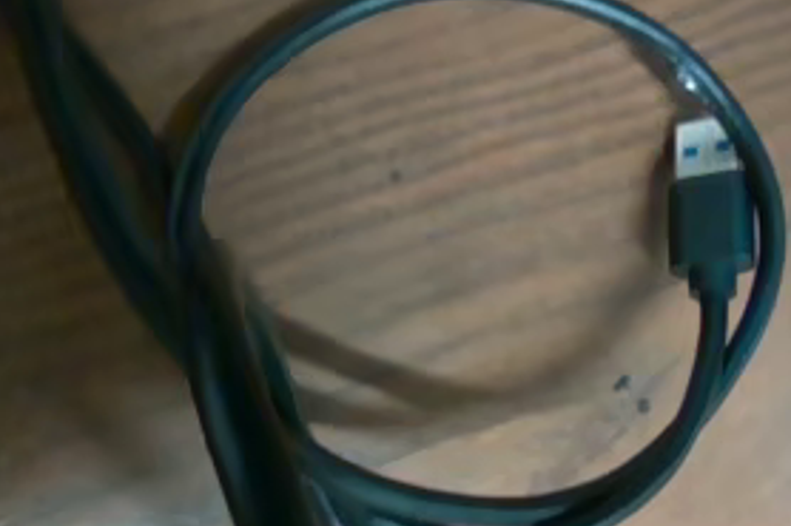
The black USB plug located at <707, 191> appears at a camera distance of 0.172 metres.
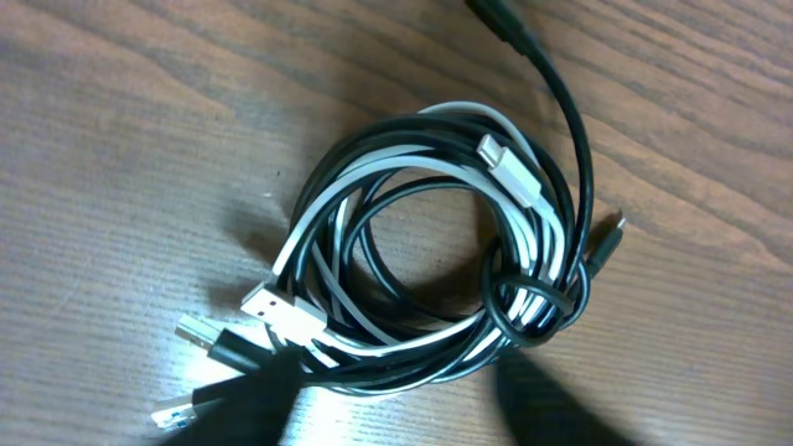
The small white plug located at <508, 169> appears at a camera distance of 0.115 metres.
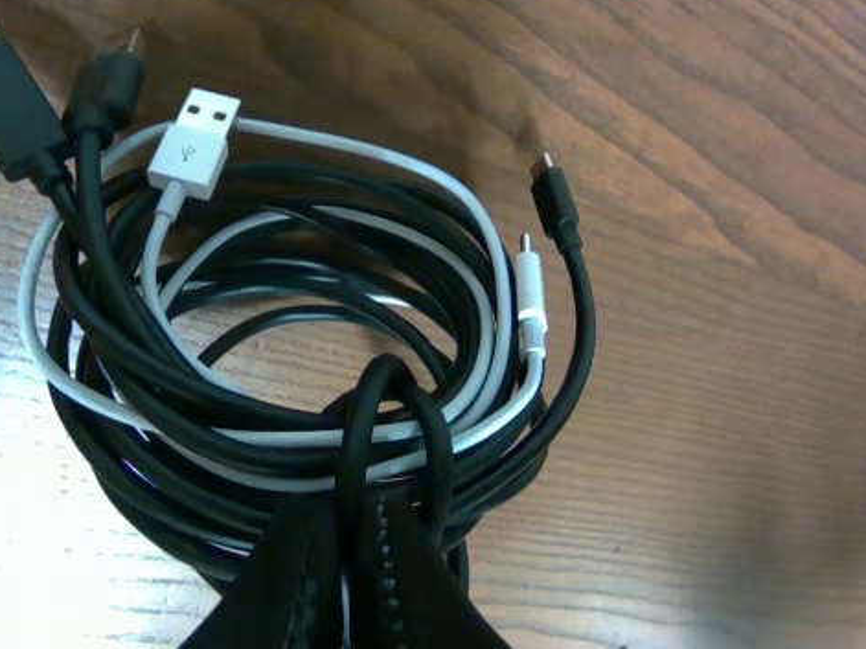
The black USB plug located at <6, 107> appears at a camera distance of 0.111 metres.
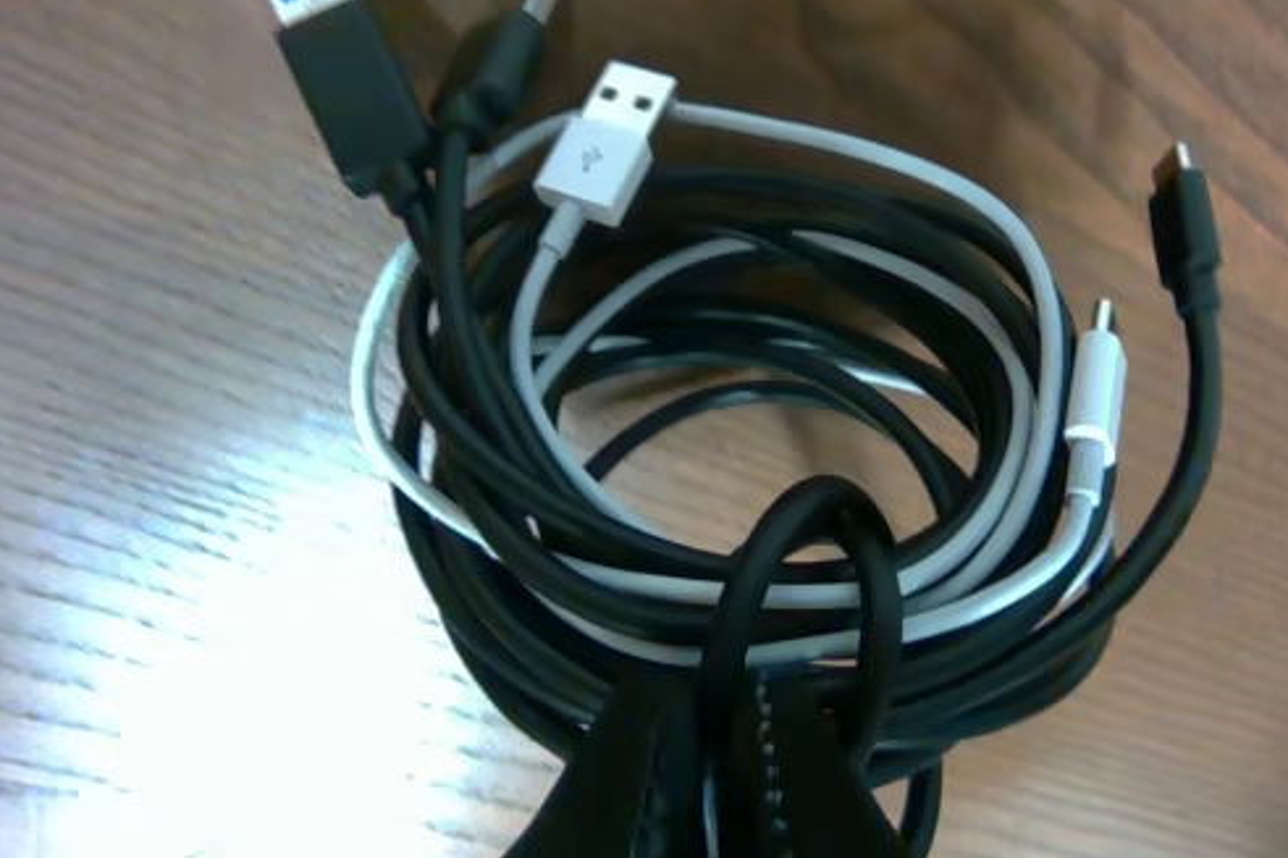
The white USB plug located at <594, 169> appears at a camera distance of 0.132 metres.
